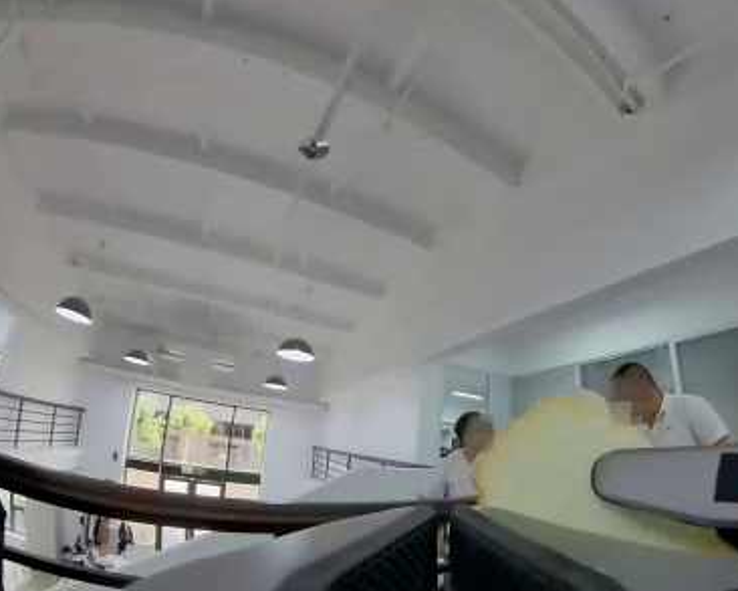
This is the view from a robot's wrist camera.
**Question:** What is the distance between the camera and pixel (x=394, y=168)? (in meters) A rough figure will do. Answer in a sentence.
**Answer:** Looking through the camera, pixel (x=394, y=168) is about 3.2 metres away.

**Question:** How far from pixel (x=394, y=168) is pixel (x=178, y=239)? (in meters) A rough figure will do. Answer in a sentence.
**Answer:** distance from pixel (x=178, y=239) to pixel (x=394, y=168) is roughly 3.2 metres

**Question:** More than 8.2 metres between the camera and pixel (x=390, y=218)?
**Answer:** nope

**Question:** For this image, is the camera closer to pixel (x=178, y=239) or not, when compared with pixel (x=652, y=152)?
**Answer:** nope

